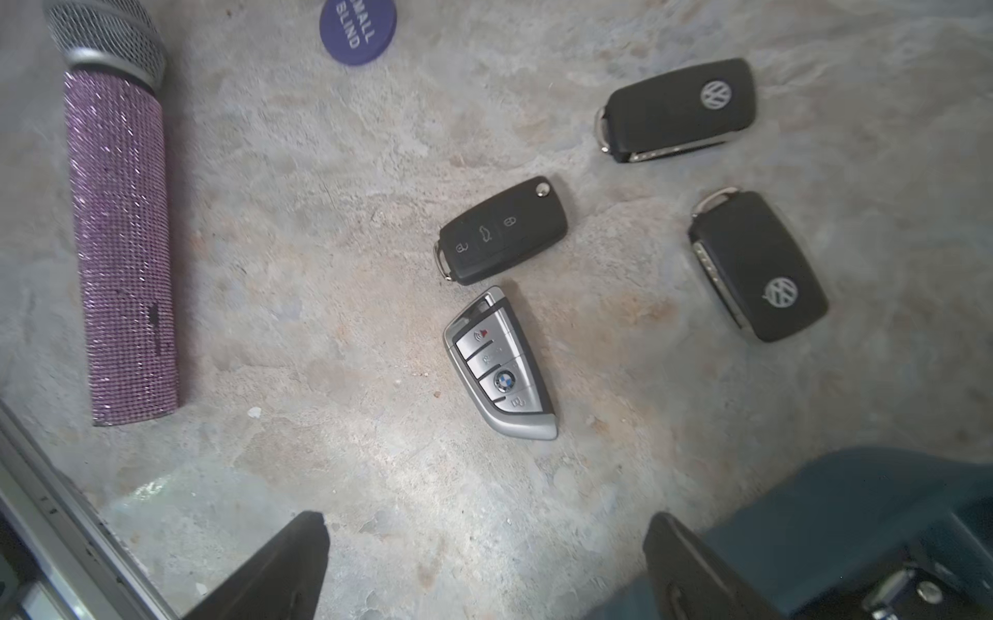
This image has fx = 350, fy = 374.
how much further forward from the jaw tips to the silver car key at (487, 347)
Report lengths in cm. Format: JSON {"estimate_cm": 9.7}
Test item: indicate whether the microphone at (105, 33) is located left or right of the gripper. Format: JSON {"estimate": "left"}
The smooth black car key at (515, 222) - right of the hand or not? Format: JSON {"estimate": true}
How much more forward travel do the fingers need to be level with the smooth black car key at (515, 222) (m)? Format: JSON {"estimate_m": 0.121}
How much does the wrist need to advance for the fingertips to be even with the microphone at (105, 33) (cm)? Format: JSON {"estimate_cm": 19.4}
